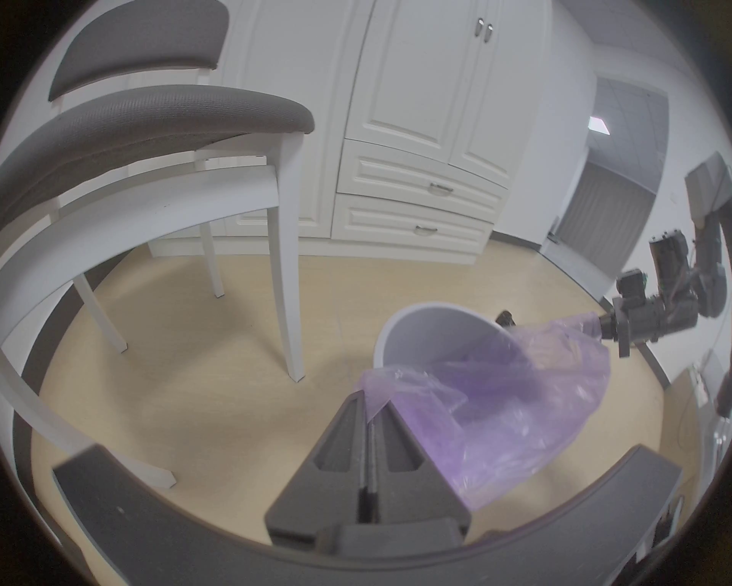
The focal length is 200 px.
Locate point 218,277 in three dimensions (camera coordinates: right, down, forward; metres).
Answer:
(-0.419, -0.046, 0.483)

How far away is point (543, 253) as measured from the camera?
73.23 inches

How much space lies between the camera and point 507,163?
2.151 ft

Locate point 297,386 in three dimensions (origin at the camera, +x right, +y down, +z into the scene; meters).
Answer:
(-0.140, 0.189, 0.372)

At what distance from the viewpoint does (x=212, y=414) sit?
278mm

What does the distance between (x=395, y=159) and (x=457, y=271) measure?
60.0cm

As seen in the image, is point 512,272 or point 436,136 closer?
point 436,136

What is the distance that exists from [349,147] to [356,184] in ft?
0.421

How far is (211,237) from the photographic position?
0.417 meters

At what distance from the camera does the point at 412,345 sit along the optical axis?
29.5 centimetres

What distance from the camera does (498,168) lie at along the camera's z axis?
666 millimetres

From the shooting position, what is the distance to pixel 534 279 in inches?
44.21

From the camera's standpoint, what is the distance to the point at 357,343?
49.1cm

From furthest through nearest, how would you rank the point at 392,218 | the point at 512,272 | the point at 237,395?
1. the point at 512,272
2. the point at 392,218
3. the point at 237,395

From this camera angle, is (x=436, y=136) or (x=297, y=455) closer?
(x=297, y=455)

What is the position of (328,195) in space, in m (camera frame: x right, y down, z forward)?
(-0.129, -0.340, 0.638)

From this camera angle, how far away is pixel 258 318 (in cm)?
48.8

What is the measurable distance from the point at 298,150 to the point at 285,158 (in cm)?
1.5

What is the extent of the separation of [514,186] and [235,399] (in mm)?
2150

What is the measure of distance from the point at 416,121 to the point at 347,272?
23.28 inches

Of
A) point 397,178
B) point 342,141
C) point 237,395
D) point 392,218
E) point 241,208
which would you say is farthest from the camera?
point 392,218

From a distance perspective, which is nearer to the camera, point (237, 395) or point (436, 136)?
point (237, 395)

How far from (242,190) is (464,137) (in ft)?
2.683
